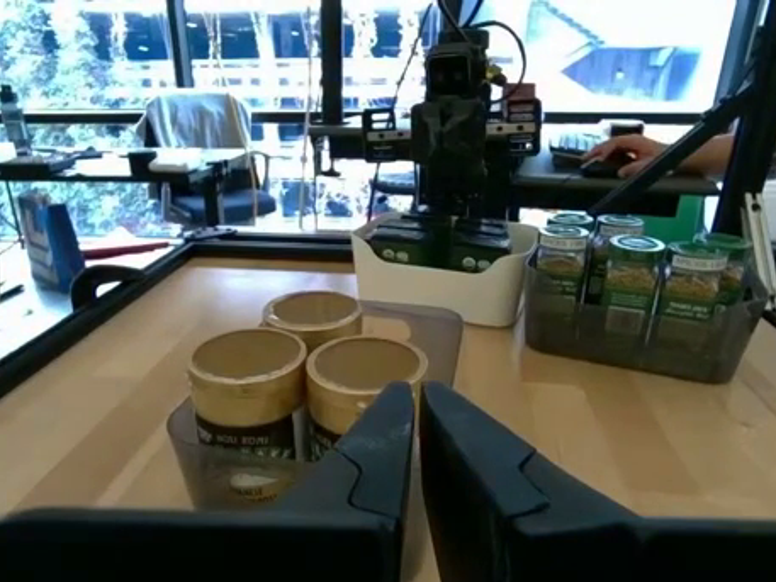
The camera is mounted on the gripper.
If the tan lid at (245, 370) were pulled directly toward the green-lidded jar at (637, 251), would it move to the left or right in the image?
right
Asked to hand over the right-hand one of the two as seen in the picture, which would you give, the tan lid or the green-lidded jar?
the green-lidded jar
Which is nearer to bumping into the bottom border of the picture: the green-lidded jar or the tan lid?
the tan lid
If you rotated this photo by 180 degrees, would the green-lidded jar be the higher of the two, compared with the tan lid?
no
